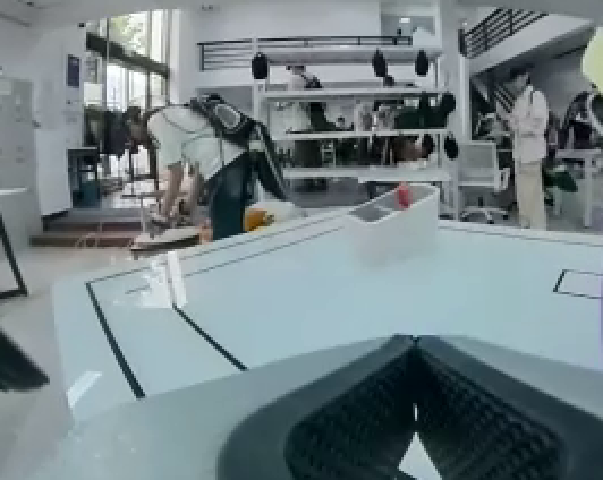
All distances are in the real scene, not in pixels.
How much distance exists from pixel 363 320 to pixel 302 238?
29.5cm

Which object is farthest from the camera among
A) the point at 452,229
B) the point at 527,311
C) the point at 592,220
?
the point at 592,220

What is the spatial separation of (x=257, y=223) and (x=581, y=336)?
2.827 metres

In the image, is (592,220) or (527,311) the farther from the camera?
(592,220)

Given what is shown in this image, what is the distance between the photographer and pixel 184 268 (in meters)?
0.508

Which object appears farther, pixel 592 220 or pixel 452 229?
pixel 592 220

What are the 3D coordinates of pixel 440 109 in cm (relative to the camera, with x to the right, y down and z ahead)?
(127.3, -122.0, 285.7)

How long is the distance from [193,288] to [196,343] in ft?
0.417

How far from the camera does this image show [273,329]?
1.057 feet

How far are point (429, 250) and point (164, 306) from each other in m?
0.341

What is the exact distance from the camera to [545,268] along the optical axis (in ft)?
1.138

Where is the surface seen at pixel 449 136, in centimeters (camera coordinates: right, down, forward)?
(137.1, -96.0, 289.8)

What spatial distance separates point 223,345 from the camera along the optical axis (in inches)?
12.06

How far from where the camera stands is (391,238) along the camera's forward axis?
1.424ft

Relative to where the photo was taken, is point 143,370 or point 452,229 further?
point 452,229

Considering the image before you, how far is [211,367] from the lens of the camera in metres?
0.275

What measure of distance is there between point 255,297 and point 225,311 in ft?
0.126

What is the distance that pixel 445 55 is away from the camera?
3077 mm

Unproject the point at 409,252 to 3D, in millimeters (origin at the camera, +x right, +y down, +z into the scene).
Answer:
(143, 20, 452)

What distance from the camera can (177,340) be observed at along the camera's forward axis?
32.0cm

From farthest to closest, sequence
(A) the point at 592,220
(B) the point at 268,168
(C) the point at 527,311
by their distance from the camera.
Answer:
(A) the point at 592,220 > (B) the point at 268,168 > (C) the point at 527,311

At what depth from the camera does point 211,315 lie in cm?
36.1

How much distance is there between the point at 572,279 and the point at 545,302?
0.067 metres
